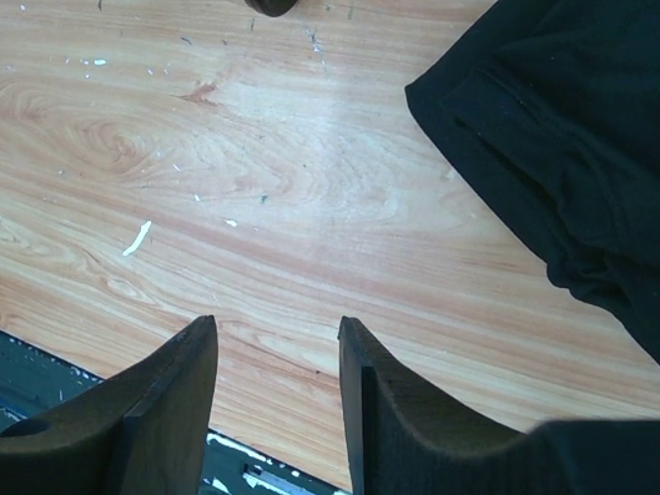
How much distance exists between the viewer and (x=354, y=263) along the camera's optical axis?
0.894 feet

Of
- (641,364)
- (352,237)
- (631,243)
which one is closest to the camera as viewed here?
(631,243)

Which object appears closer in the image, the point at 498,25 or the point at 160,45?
the point at 498,25

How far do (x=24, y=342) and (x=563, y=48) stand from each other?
0.403 m

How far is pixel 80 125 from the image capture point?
32.4cm

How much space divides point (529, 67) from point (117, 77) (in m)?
0.225

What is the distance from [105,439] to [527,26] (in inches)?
7.87

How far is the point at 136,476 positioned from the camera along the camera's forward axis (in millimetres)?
72

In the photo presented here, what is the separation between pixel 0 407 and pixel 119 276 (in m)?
0.192

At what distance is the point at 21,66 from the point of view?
0.333 m

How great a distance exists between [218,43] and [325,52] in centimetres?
6.0

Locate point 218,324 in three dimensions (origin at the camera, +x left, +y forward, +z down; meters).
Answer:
(0.066, 0.316, 0.046)

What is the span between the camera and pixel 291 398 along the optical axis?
1.005ft

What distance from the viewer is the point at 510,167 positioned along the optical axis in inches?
8.31

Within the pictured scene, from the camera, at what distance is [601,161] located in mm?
187

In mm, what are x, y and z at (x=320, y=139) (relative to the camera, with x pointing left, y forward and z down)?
(5, 265, -53)

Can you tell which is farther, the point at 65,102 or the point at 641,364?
the point at 65,102

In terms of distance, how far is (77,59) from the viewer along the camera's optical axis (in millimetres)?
314

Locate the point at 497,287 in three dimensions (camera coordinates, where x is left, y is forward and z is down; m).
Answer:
(-0.075, 0.248, 0.018)

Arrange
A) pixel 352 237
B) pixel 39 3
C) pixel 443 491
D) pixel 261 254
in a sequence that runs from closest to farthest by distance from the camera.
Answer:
pixel 443 491, pixel 352 237, pixel 261 254, pixel 39 3

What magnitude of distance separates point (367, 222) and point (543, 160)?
9.2 cm

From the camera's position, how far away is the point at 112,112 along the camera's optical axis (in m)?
0.312

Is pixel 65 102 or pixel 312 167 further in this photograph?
pixel 65 102
